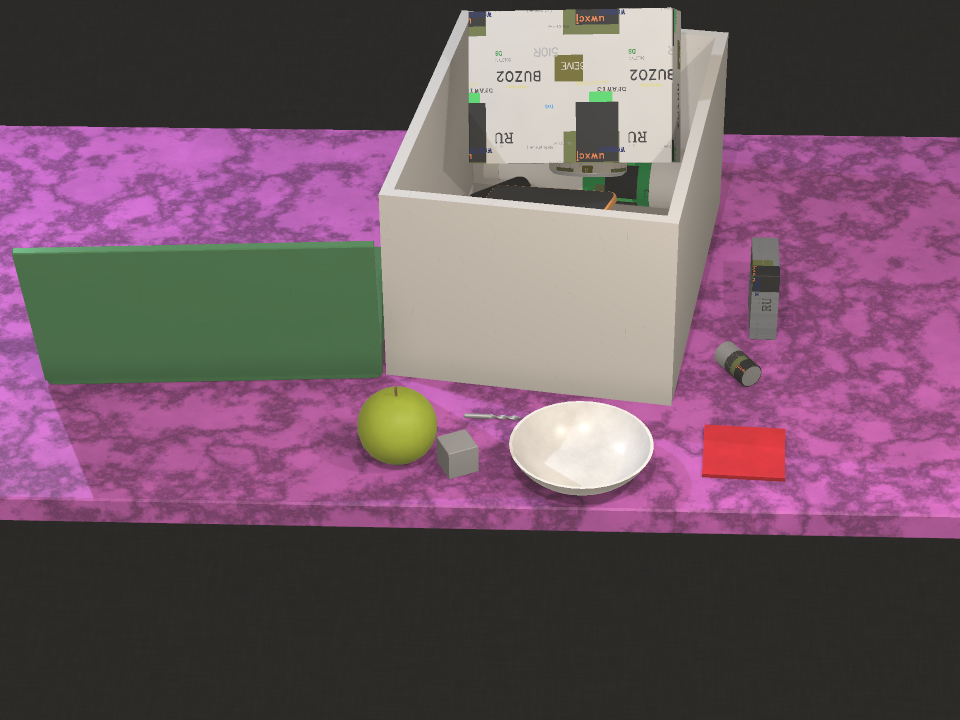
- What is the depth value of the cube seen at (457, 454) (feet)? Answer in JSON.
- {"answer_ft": 8.0}
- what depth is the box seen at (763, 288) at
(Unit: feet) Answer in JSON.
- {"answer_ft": 8.5}
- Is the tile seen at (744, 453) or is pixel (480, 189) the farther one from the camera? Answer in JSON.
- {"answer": "pixel (480, 189)"}
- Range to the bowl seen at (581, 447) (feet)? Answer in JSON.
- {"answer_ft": 8.1}
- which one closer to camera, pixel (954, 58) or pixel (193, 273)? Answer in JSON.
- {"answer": "pixel (193, 273)"}
